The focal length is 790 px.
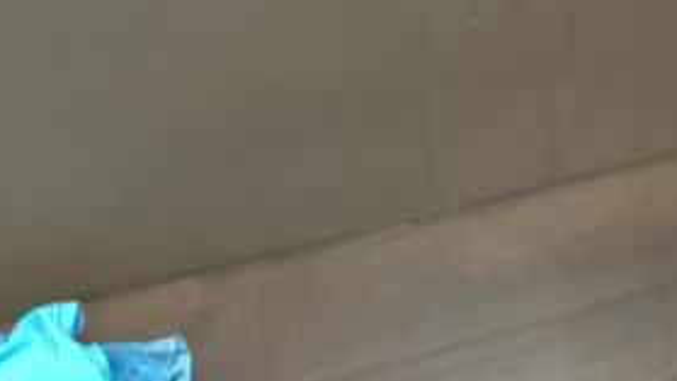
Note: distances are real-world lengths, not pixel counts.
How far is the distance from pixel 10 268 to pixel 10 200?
0.093m

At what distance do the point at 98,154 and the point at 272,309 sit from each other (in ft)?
0.768

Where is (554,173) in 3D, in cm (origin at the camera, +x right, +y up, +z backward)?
(24.2, 1.9, -88.2)

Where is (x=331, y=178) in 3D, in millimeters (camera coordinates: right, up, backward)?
(-7, 12, -808)

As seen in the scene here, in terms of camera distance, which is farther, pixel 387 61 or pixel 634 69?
pixel 634 69

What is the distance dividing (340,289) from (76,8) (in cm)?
37.8

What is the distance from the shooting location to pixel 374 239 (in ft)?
2.842

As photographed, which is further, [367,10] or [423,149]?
[423,149]

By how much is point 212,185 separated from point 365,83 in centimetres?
18.2

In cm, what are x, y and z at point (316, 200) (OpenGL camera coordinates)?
(-2.3, -1.0, -82.5)

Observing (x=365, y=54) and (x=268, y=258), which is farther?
(x=268, y=258)

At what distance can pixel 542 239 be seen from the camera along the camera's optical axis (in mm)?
841

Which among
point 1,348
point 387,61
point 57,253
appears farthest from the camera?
point 57,253

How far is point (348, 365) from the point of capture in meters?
0.754

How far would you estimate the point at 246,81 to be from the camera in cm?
70.8

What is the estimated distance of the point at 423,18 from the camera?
0.704 metres

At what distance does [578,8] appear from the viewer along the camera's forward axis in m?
0.736

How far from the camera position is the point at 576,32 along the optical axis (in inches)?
29.75

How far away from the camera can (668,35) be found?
2.567ft

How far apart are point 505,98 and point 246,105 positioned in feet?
0.853

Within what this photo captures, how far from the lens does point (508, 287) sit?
31.53 inches

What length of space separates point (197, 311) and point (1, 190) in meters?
0.226

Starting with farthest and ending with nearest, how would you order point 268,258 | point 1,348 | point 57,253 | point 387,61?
1. point 268,258
2. point 57,253
3. point 387,61
4. point 1,348
